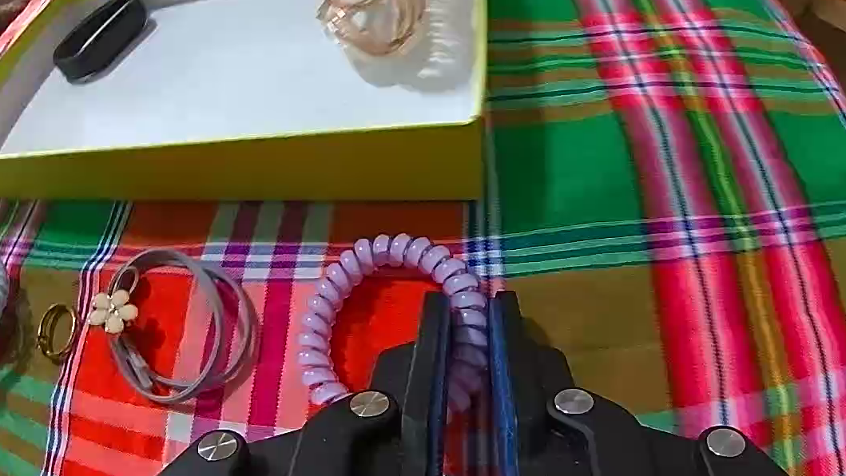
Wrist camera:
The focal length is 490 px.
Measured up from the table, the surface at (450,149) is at 1 inch.
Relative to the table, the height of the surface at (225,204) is 0 inches.
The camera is 5 inches above the table.
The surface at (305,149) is 1 inch above the table.
